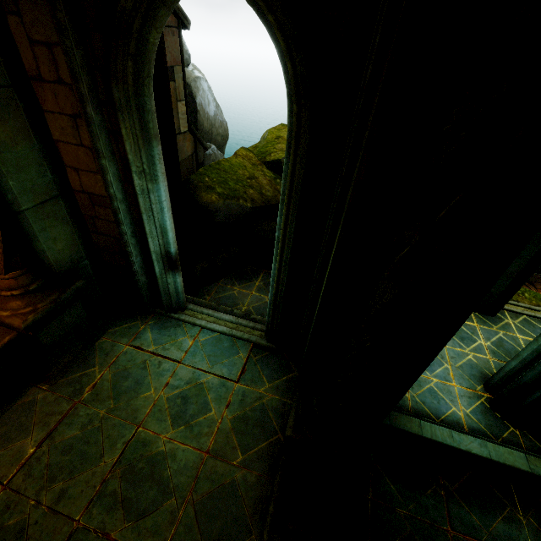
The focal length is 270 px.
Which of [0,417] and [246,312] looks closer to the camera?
[0,417]

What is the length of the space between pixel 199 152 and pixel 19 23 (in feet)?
17.1

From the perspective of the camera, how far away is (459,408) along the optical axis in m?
5.17

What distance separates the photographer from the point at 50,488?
3369mm

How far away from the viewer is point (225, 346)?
17.0ft

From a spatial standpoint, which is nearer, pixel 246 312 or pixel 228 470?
pixel 228 470

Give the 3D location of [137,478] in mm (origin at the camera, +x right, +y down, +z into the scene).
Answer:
(-1742, 2726, 3539)

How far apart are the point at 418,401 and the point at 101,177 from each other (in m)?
6.60

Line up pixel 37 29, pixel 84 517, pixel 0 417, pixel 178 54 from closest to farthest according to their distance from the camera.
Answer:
pixel 37 29 → pixel 84 517 → pixel 0 417 → pixel 178 54

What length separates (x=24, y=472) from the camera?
137 inches

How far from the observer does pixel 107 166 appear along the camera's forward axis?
3746mm

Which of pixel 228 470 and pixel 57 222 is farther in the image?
pixel 57 222

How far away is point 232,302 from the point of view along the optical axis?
682 cm

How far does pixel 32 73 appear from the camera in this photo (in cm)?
322

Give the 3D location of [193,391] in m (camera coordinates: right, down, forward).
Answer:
(-1.27, 2.01, 4.48)

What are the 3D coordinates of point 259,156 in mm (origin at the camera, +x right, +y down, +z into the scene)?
(-363, -3911, 9305)

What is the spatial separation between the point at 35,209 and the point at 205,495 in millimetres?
4540

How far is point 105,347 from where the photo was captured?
4.98 meters

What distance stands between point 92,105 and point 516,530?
8329mm

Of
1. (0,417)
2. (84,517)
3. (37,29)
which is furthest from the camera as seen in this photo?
(0,417)

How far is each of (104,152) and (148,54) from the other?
1.35m

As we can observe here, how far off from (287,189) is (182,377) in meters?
3.58

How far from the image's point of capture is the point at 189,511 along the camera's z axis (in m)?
3.30
